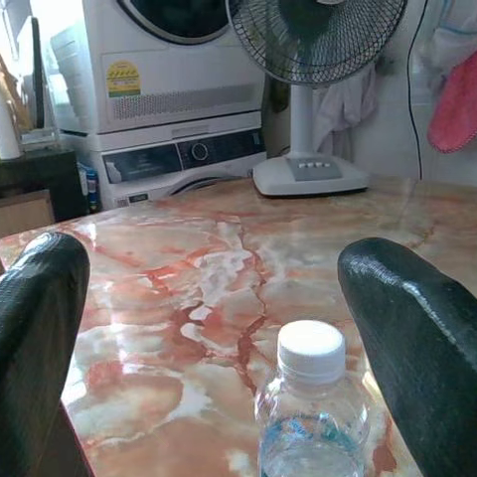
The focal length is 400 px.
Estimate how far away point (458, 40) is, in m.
0.822
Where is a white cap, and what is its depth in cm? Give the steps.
Location: (310, 345)
Opposite edges: (277, 353), (345, 353)
Span in pixels = 345 - 277 = 68 px
Physical span ~ 2.9 cm
Depth = focal length * physical span / span in pixels = 400 * 2.9 / 68 = 17.1 cm
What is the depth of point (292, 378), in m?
0.182
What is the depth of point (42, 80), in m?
1.075
